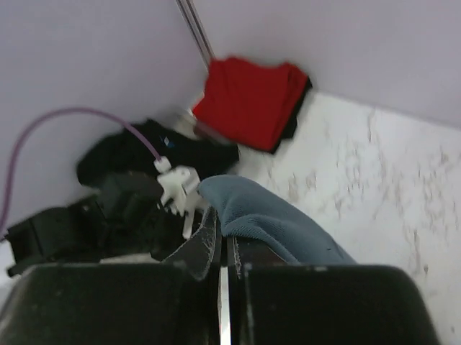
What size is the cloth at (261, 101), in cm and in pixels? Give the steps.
True span ≈ 25.5 cm
Edges: (207, 81), (296, 115)
Apparent span = √((296 − 207)² + (115 − 81)²) = 95 px
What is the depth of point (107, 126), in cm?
72.8
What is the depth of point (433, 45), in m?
0.493
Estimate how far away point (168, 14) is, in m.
0.735
